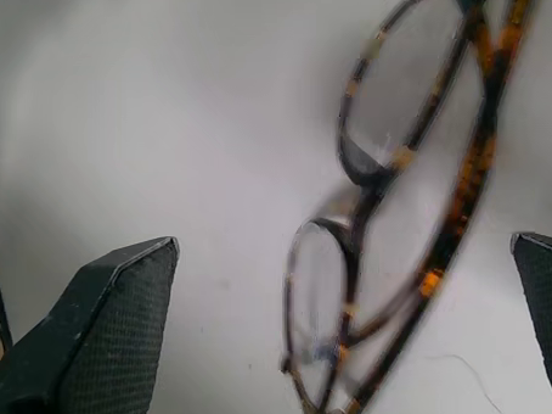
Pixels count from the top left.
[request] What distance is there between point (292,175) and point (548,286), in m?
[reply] About 0.094 meters
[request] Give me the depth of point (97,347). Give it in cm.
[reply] About 6.6 centimeters
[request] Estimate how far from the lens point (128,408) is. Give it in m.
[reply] About 0.075 meters
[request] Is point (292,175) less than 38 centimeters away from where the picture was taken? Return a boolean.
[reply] True
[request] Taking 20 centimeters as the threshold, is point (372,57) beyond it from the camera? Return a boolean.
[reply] False
